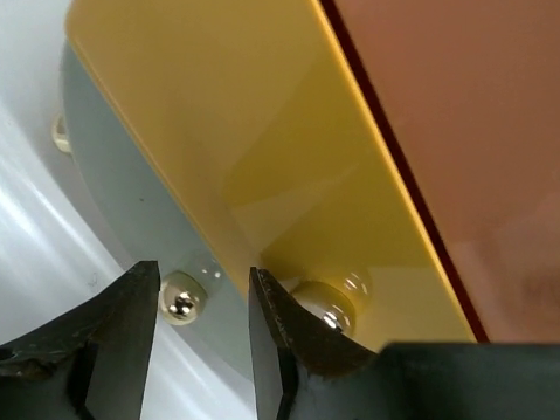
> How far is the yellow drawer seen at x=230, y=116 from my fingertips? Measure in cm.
5.7 centimeters.
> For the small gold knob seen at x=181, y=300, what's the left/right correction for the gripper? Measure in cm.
Left by 1.0 centimeters.
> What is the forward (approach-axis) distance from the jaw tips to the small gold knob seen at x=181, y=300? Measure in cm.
1.6 centimeters.
